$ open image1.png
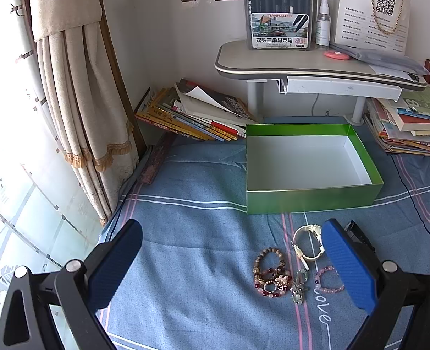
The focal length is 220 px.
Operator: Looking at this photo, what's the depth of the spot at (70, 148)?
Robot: Approx. 32.9 cm.
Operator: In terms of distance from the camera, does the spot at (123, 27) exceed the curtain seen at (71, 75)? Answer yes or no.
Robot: Yes.
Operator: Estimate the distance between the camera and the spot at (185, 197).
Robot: Approx. 47.3 cm.
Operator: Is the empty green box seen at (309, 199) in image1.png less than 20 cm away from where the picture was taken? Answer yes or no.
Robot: No.
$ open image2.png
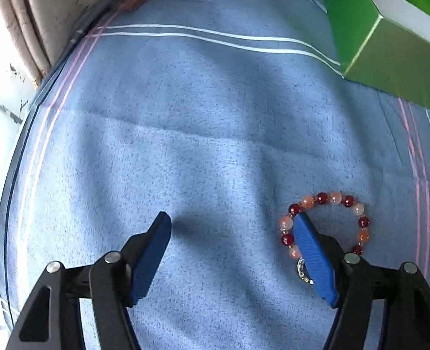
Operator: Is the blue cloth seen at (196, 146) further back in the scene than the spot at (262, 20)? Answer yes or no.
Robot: No.
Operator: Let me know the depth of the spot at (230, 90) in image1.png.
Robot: Approx. 63.2 cm.
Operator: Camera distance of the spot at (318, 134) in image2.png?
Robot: Approx. 13.9 cm.
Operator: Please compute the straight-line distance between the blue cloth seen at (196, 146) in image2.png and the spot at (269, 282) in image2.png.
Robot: Approx. 9.7 cm.
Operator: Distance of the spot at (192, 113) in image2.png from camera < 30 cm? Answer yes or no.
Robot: Yes.
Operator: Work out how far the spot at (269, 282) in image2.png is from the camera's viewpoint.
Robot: Approx. 11.6 cm.
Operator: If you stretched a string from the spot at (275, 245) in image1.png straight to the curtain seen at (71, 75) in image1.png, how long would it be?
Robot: Approx. 44.6 cm.
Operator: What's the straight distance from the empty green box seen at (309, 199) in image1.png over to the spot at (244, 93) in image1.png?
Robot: Approx. 40.4 cm.
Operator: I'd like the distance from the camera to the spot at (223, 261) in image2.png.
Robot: Approx. 12.2 cm.
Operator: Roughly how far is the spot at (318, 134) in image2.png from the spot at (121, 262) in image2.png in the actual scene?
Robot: Approx. 14.0 cm.
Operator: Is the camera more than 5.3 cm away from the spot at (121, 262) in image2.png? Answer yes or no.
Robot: Yes.
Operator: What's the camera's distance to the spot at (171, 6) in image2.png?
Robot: Approx. 18.7 cm.
